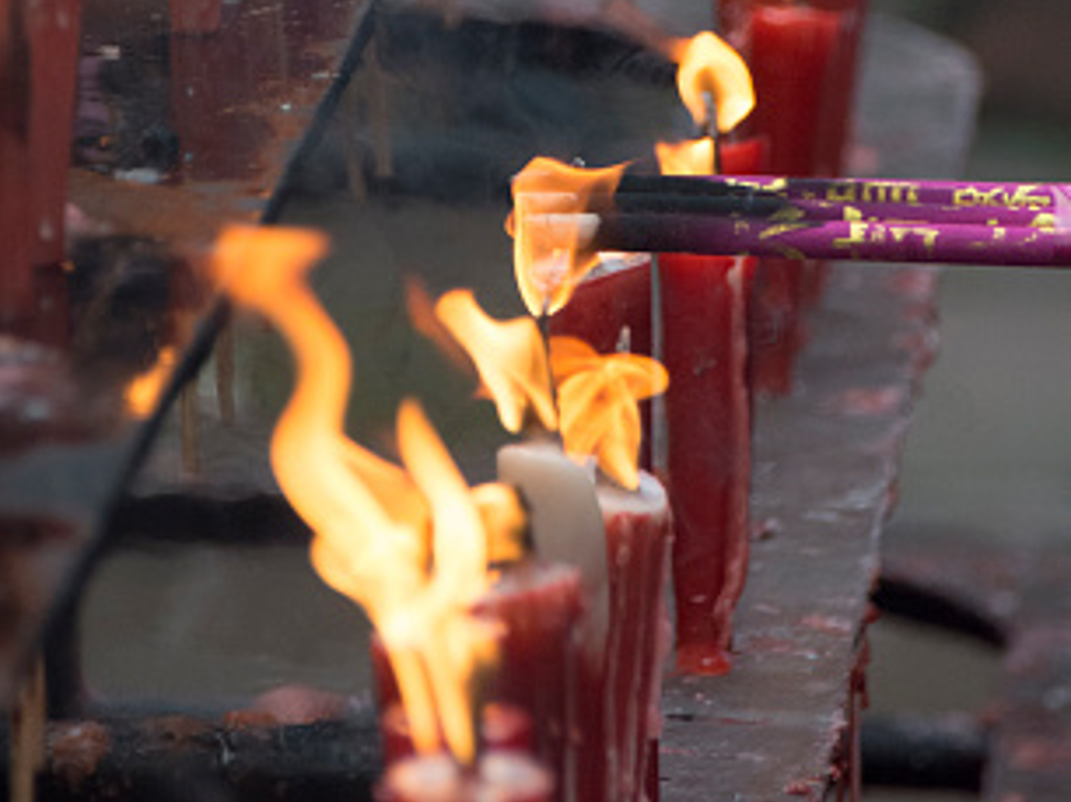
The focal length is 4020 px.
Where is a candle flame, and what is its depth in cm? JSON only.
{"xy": [376, 495], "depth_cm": 107.8}
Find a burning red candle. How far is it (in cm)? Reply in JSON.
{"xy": [631, 677], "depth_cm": 110.3}
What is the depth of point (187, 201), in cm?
112.5
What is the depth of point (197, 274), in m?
1.093
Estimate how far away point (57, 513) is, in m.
0.974
